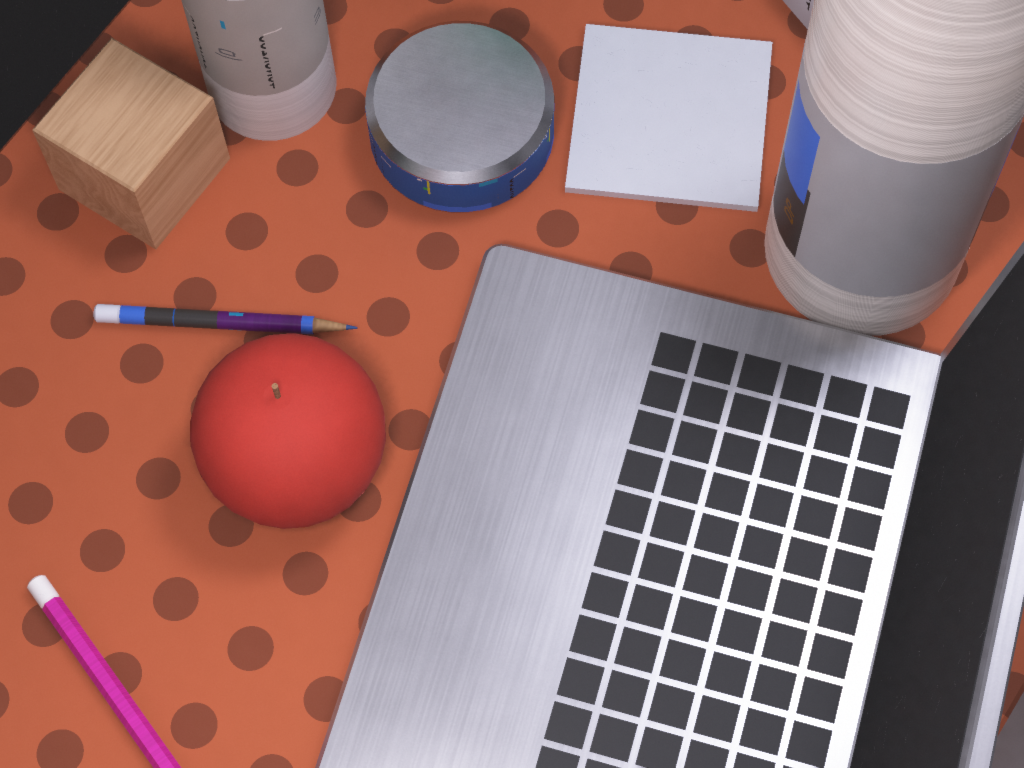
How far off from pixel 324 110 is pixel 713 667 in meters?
0.318

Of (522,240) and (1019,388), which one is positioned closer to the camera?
(1019,388)

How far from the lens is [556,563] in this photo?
34.20 inches

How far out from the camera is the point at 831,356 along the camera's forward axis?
90.4cm

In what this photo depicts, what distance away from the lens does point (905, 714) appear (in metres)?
0.751

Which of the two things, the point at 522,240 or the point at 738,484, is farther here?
the point at 522,240

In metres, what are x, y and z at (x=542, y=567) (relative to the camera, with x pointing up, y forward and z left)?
(-0.076, 0.868, -0.013)

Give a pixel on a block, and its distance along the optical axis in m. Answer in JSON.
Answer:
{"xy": [133, 142], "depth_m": 0.900}

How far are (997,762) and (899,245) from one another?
76.6cm

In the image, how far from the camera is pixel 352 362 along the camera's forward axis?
0.858 m

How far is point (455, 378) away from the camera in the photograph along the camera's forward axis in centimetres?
90.3

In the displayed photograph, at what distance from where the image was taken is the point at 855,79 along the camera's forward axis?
0.749 meters

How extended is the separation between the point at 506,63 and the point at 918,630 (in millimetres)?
326

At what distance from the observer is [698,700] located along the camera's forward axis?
33.26 inches

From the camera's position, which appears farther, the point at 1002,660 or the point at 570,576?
the point at 570,576

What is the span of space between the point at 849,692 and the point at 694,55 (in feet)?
1.020

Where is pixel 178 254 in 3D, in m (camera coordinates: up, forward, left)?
(0.059, 0.942, 0.151)

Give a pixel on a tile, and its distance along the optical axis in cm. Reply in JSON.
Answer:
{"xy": [670, 118], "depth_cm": 96.0}

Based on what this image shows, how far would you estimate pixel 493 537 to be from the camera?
874 mm
